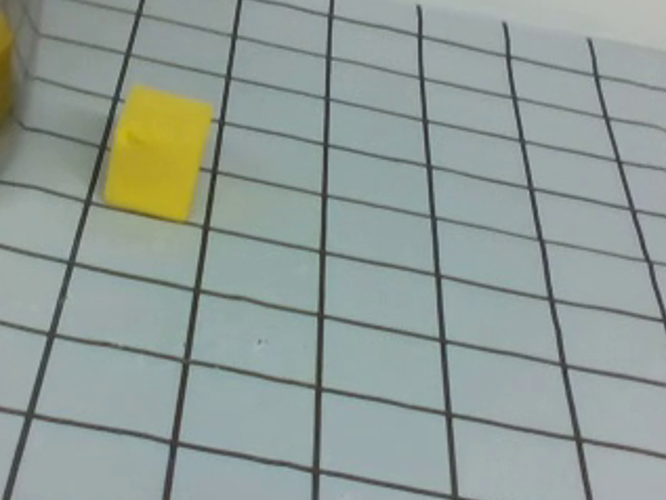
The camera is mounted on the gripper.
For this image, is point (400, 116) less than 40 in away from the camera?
Yes
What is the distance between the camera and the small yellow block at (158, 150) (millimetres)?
Approximately 568 mm
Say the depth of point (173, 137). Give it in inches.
Approximately 23 in
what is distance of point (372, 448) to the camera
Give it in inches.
Approximately 20 in
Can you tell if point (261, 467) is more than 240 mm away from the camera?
Yes
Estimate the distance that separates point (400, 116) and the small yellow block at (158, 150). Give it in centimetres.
Approximately 19 cm
